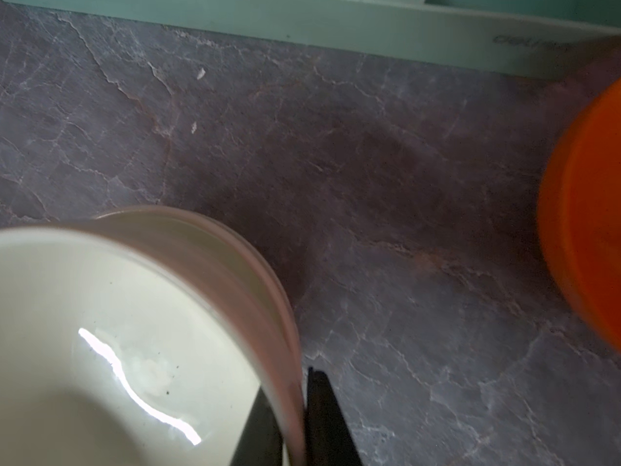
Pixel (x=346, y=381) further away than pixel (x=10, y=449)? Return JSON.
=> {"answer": true}
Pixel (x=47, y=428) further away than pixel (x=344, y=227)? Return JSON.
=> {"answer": false}
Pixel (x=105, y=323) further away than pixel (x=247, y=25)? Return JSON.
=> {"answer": false}
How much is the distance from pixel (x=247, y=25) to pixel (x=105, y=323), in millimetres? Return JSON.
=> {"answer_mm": 149}
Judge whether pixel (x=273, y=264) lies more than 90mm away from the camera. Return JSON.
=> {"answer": true}
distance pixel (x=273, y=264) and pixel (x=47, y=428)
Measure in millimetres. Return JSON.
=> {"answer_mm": 107}
